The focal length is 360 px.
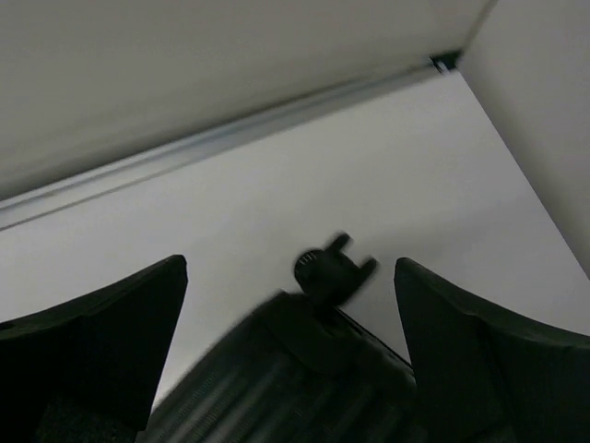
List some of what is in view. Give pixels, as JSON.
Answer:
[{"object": "small black wheel", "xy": [324, 266]}]

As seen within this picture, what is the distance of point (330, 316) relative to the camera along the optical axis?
295mm

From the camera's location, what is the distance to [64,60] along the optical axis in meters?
0.367

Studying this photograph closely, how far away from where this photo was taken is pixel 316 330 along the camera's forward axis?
27.5 centimetres

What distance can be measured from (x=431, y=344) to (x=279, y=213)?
40.5 cm

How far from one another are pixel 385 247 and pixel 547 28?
1.086 ft

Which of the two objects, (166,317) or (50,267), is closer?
(166,317)

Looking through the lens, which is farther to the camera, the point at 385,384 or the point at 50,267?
the point at 50,267

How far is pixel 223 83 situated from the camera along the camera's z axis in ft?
1.571

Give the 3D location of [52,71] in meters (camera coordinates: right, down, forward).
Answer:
(-0.245, -0.146, 0.373)

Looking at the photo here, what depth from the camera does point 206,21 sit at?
15.03 inches

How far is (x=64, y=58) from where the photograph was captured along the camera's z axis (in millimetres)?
364

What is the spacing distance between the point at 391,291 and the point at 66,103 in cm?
44.4

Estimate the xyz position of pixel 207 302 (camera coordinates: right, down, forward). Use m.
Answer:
(-0.111, 0.107, 0.467)

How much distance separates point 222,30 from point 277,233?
250 millimetres

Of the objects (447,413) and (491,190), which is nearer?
(447,413)

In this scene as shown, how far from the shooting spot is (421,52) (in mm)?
556

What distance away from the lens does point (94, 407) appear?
0.289 ft
